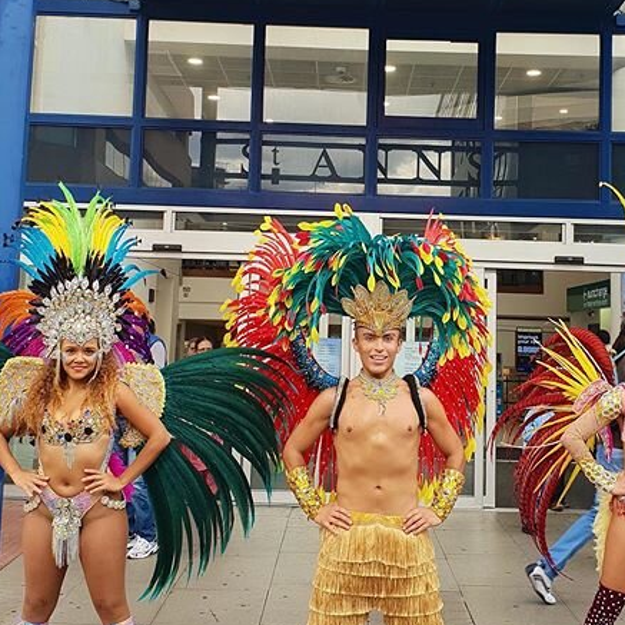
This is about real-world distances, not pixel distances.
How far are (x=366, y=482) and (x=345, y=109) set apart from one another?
556 cm

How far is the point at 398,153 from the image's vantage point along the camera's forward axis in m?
7.65

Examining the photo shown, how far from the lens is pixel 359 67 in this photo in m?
7.73

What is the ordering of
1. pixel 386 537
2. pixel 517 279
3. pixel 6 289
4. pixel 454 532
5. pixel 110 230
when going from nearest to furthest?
1. pixel 386 537
2. pixel 110 230
3. pixel 6 289
4. pixel 454 532
5. pixel 517 279

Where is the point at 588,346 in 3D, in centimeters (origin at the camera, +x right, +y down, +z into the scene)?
(152, 19, 390)

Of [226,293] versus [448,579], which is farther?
[226,293]

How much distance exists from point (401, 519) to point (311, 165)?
5.30 m

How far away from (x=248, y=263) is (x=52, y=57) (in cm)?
567

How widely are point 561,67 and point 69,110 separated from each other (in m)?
5.26

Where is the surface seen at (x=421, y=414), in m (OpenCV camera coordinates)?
(0.46, 0.43, 3.02)

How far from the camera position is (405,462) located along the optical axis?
117 inches

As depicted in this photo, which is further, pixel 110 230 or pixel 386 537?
pixel 110 230

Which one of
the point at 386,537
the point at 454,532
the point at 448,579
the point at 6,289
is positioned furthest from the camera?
the point at 454,532

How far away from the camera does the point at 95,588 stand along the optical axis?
9.88 feet

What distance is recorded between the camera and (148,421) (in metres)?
3.06

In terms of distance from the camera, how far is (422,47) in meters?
7.67

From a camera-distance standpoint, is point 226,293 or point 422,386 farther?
point 226,293

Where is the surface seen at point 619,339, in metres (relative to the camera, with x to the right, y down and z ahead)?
(1.95, 0.17, 4.47)

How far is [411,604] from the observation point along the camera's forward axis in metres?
2.87

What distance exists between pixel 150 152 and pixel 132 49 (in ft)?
3.79

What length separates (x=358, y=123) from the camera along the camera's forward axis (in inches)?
302

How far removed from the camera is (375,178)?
757cm

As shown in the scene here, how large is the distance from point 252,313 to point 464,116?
200 inches
